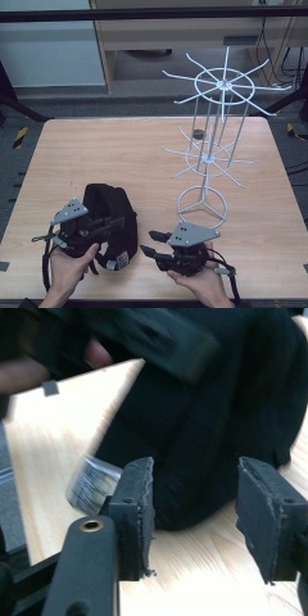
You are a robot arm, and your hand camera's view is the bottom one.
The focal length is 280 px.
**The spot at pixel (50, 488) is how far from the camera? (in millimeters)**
Close to 272 mm.

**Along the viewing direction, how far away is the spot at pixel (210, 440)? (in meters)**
Approximately 0.166 m.

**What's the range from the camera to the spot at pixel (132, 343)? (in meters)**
0.137 m.

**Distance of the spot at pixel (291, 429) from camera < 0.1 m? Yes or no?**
No

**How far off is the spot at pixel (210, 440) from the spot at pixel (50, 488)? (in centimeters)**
Around 17.3 cm, point to point.

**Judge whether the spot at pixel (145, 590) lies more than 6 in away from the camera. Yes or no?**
Yes

